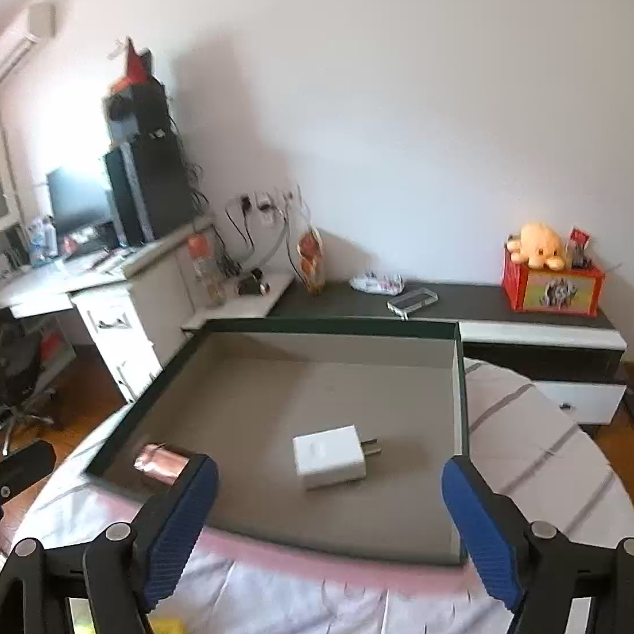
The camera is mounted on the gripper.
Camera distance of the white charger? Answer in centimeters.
Around 25.7 cm
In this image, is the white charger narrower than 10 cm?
Yes
